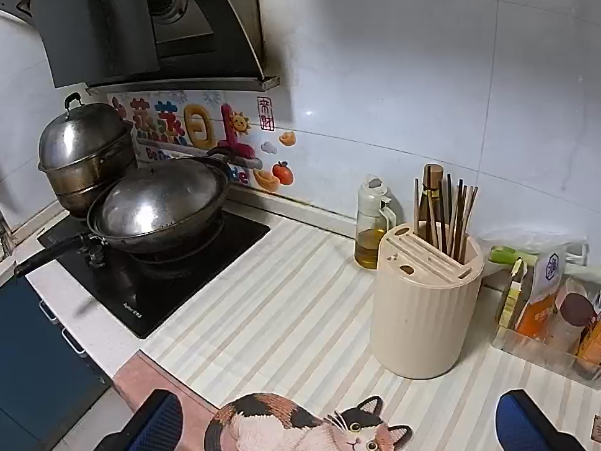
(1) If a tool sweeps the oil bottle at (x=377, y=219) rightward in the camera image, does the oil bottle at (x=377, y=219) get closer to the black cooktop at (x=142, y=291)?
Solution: no
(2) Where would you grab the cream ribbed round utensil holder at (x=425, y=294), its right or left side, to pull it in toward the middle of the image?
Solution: left
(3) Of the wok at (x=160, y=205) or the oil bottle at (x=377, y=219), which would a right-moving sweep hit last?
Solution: the oil bottle
